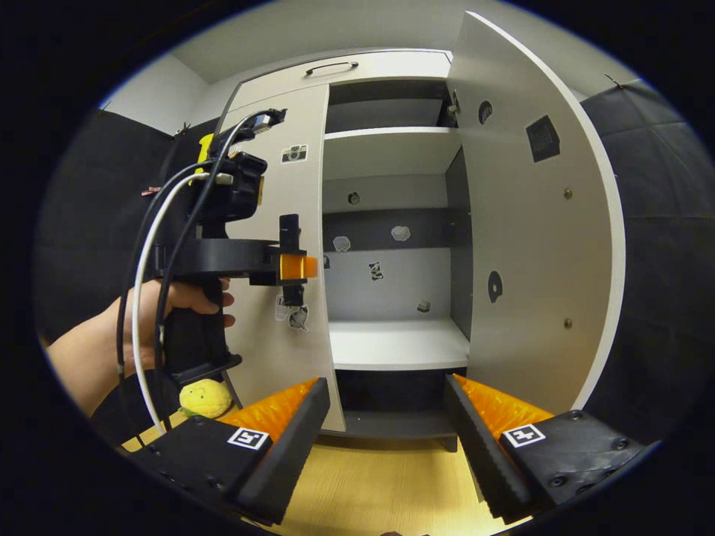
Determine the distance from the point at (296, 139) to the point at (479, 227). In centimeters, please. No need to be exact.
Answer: Roughly 32 cm in a straight line.
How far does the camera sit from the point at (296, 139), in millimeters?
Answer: Its depth is about 327 mm.
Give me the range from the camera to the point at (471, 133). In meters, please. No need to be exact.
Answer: That's 0.27 m.
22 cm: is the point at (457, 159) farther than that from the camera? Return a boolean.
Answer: True
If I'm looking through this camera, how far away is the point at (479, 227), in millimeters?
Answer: Looks like 297 mm.
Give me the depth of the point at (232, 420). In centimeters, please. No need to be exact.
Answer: About 8 cm from the camera.
